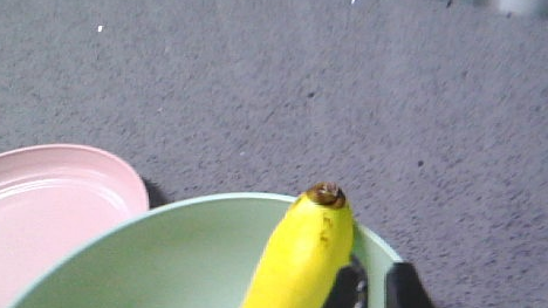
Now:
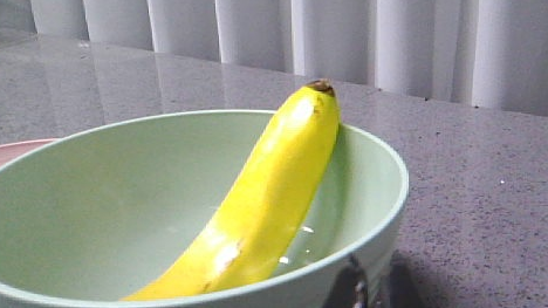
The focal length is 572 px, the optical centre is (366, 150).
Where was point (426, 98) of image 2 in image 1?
[449, 2]
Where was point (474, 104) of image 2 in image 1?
[506, 10]
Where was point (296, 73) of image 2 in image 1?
out of view
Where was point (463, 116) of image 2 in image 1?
[494, 35]
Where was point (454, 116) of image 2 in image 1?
[484, 36]
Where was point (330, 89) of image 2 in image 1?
[339, 196]
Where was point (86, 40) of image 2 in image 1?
out of view
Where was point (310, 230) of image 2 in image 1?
out of view
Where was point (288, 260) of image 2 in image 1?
out of view
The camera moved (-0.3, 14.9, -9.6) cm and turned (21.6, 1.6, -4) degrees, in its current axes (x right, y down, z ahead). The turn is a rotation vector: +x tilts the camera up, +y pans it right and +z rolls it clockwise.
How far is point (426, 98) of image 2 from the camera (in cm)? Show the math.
Same point in image 1: (449, 2)
Lens distortion: small
Without the rotation = (449, 2) rotated by (-21.6, -1.6, 4) degrees = (433, 227)
Parallax in y = 227 - 98 = 129 px
Pixels from centre = 227 - 150 = 77 px
Depth = (focal length * move down - pixels from centre * move ahead) / parallax = (572 * 14.9 - 77 * (-9.6)) / 129 = (8522.8 - (-739.2)) / 129 = 9262 / 129 = 71.8 cm
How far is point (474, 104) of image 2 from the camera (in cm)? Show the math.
Same point in image 1: (506, 10)
Lens distortion: small
Without the rotation = (506, 10) rotated by (-21.6, -1.6, 4) degrees = (489, 238)
Parallax in y = 238 - 104 = 134 px
Pixels from centre = 238 - 150 = 88 px
Depth = (focal length * move down - pixels from centre * move ahead) / parallax = (572 * 14.9 - 88 * (-9.6)) / 134 = (8522.8 - (-844.8)) / 134 = 9367.6 / 134 = 69.9 cm
